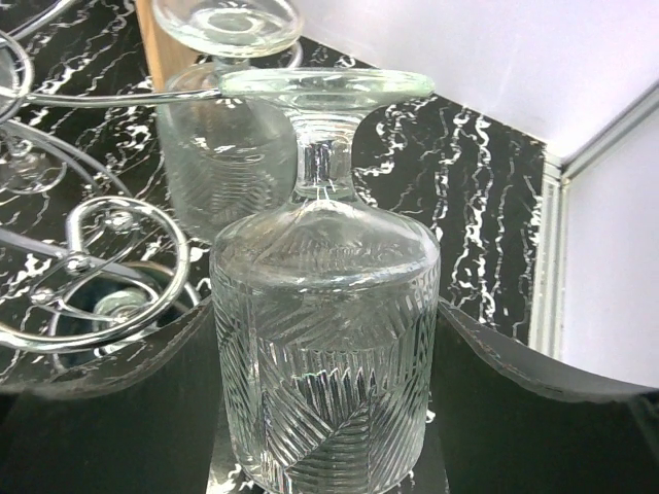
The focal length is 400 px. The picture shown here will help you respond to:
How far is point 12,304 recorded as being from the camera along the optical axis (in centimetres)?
40.2

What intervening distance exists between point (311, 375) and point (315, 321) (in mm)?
16

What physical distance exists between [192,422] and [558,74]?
27.71 inches

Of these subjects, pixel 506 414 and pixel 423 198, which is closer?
pixel 506 414

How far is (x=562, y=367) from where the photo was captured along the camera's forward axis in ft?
0.268

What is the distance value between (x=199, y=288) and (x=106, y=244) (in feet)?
0.382

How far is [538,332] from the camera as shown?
526 millimetres

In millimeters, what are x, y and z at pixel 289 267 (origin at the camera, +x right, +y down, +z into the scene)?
(-11, 4, 102)

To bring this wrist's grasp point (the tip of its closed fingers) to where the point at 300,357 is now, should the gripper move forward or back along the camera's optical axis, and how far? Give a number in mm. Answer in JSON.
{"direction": "back", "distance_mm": 45}

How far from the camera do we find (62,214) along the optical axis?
1.494ft

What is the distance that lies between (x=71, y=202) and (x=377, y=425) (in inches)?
19.04

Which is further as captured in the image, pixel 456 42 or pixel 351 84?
pixel 456 42

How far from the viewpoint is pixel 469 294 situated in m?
0.525

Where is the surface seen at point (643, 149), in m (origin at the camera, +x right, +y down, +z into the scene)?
(0.440, -0.145, 0.567)

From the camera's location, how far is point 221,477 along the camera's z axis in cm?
37.4

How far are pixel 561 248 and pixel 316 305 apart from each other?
0.624 meters

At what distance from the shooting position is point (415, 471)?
41.3 centimetres

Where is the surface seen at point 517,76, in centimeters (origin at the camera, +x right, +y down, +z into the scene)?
(29.0, -27.6, 63.0)

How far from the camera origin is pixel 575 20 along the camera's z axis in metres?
0.542

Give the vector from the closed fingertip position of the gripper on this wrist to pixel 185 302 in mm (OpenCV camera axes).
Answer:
(-158, 36, 286)

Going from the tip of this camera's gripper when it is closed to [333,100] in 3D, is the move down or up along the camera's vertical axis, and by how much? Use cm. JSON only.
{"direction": "up", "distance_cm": 5.5}

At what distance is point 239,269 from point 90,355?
1.165 feet

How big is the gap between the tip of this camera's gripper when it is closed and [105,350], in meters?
0.326

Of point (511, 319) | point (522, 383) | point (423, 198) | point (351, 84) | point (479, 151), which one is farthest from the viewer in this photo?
point (479, 151)

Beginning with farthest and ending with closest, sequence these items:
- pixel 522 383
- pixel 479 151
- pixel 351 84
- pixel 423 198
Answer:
pixel 479 151
pixel 423 198
pixel 351 84
pixel 522 383

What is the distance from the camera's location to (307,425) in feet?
0.371
